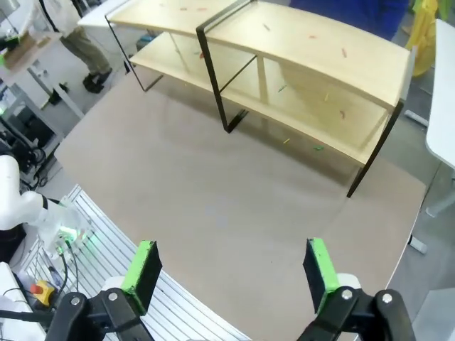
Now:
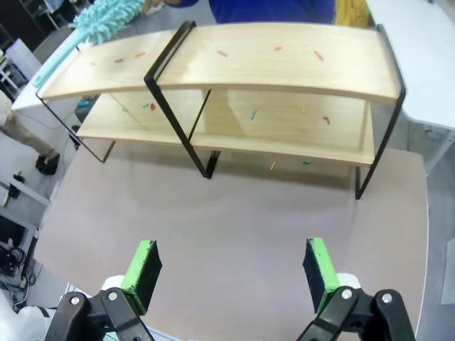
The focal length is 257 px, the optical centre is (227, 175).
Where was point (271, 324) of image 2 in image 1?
[229, 272]
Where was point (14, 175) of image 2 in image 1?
[60, 84]
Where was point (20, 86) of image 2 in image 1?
[92, 5]
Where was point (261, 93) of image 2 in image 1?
[297, 74]
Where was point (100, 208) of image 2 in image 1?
[128, 128]
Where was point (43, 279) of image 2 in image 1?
[53, 183]
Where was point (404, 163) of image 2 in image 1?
[406, 185]
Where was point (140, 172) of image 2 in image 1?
[173, 108]
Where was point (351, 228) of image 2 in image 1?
[332, 219]
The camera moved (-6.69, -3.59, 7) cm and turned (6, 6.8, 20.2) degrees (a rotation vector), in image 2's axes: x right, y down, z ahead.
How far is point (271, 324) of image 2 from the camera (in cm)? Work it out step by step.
In image 1: (229, 272)
Lens distortion: too large to triangulate
Estimated depth ≈ 49.0 cm
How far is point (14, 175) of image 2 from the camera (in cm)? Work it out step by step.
In image 1: (60, 84)
Lens distortion: too large to triangulate
Estimated depth ≈ 225.9 cm
